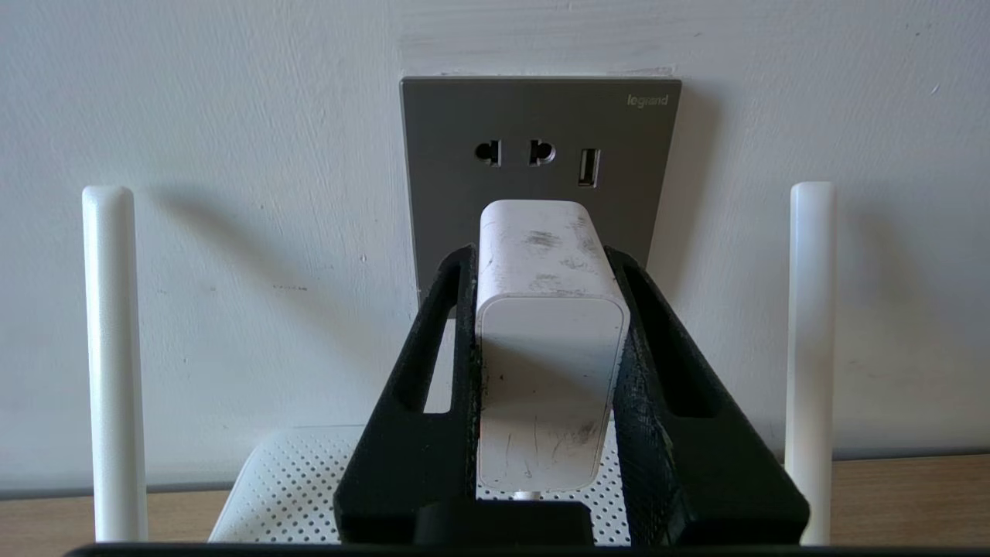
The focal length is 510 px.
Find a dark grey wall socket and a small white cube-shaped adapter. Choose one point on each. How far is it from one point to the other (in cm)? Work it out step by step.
Dark grey wall socket: pixel (513, 138), depth ≈ 17.0 cm
Small white cube-shaped adapter: pixel (551, 323), depth ≈ 9.8 cm
Offset across the image ≈ 5.7 cm
Depth offset = 17.0 - 9.8 = 7.2 cm
Total distance = √(offset across the image² + depth offset²) = √(5.7² + 7.2²) = 9.2 cm
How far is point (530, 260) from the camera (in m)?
0.106
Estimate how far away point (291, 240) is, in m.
0.196
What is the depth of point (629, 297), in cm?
10.9
